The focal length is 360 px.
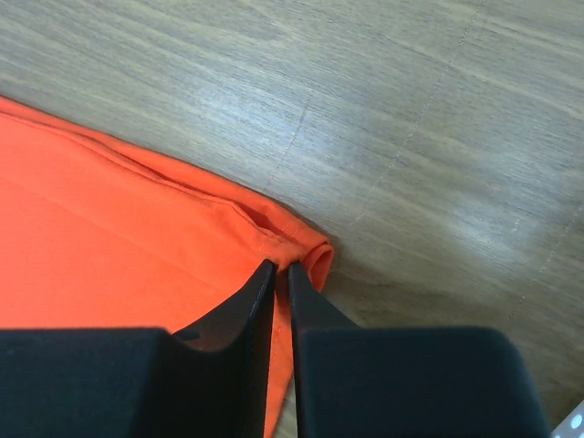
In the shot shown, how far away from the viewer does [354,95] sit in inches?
6.24

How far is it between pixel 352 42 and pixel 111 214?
0.509 feet

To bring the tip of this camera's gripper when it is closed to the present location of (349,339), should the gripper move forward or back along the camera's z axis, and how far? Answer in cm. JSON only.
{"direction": "back", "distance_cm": 11.6}

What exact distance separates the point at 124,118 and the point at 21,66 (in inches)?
3.53

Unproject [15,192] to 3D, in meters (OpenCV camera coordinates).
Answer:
(-0.180, -0.019, 0.230)

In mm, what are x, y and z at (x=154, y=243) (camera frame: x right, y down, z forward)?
(-75, 12, 194)

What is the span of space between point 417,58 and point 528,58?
0.04 metres

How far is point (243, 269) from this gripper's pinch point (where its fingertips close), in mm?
32

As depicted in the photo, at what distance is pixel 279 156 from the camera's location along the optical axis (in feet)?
0.57

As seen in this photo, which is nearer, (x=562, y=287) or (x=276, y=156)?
(x=562, y=287)

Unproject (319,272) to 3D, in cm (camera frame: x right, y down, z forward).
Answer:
(1.2, 2.3, 16.6)

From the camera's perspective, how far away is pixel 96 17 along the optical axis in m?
0.20

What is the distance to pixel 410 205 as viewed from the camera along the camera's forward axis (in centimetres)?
15.5

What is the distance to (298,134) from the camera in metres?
0.17

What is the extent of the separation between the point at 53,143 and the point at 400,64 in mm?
197

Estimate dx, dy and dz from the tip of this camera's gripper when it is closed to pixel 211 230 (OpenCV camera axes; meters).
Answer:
(-0.036, -0.015, 0.029)

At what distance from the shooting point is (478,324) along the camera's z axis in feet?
0.49

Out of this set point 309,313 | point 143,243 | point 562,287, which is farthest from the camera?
point 143,243

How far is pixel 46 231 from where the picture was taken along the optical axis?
22.6 centimetres

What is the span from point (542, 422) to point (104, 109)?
235mm

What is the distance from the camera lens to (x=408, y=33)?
0.488 feet

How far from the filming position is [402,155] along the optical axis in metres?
0.15

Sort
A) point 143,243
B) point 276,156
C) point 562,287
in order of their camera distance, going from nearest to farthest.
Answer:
point 562,287, point 276,156, point 143,243

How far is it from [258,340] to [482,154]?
113 millimetres

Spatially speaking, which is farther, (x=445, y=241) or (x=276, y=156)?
(x=276, y=156)

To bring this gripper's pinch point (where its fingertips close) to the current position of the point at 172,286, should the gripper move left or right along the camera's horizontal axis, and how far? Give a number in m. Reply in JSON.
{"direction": "left", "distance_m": 0.060}
